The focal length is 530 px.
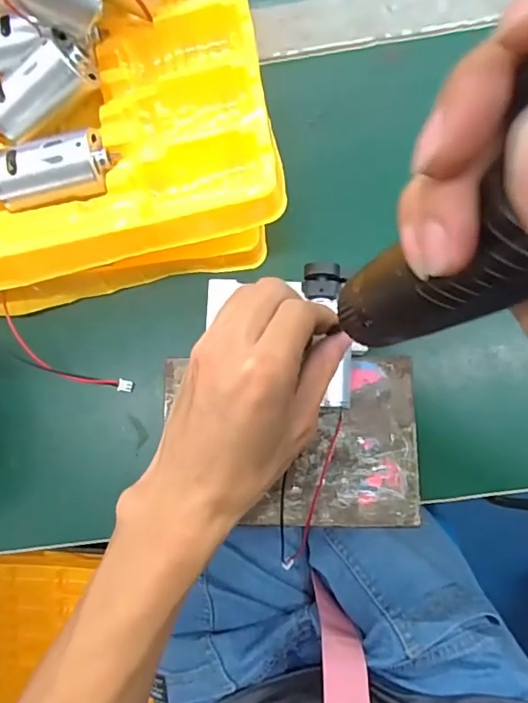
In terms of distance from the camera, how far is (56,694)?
234 mm

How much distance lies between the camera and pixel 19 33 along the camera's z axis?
0.29 metres

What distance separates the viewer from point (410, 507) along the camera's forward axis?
30.3 centimetres

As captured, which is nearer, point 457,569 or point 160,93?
point 160,93

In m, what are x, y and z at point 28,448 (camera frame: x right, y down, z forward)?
(-0.164, 0.067, 0.360)

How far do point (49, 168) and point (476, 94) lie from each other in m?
0.23

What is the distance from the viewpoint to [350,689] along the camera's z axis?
364 millimetres

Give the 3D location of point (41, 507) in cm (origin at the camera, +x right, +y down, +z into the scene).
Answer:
(-15.7, 11.0, 36.4)

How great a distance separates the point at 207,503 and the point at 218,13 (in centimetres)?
27.3

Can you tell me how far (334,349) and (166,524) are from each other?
0.11 m

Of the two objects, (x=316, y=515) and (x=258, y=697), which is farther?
(x=258, y=697)

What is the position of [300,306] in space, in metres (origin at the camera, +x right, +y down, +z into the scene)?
(0.016, -0.020, 0.237)

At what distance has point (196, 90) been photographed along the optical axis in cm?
29.9

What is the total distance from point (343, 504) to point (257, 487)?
0.09 meters

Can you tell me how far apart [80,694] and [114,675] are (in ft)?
0.06

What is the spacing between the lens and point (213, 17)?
30.7cm

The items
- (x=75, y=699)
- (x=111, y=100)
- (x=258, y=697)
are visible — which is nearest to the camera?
(x=75, y=699)

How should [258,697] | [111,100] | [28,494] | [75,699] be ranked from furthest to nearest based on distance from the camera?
[258,697] → [28,494] → [111,100] → [75,699]

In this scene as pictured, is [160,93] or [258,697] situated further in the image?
[258,697]

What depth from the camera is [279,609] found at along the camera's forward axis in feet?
1.41

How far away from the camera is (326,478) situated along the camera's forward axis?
0.31 metres

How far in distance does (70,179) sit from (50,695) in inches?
9.92

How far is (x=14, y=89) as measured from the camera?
27.9 centimetres
